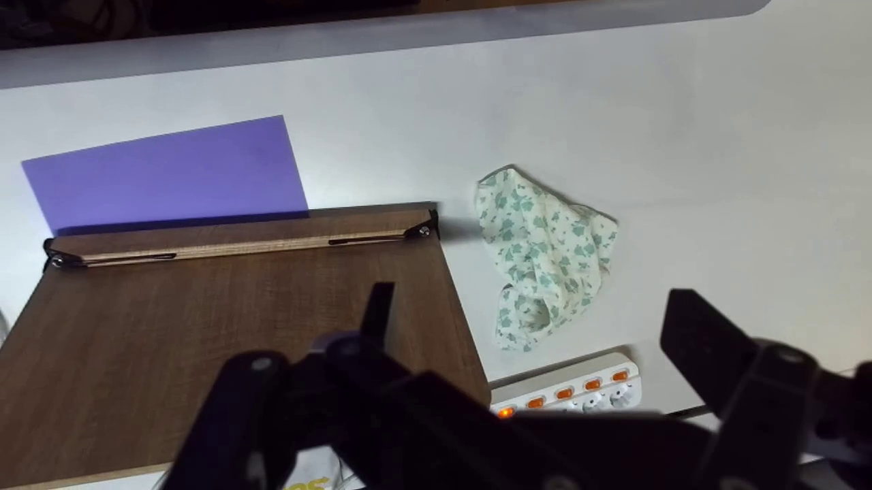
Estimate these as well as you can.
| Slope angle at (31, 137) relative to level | 0 deg |
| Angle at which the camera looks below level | 68 deg |
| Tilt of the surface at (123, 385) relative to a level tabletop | 69 deg |
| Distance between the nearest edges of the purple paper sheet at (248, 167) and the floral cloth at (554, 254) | 19.5 centimetres |
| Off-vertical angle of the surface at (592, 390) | 87 deg |
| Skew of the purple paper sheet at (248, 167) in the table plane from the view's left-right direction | 9 deg |
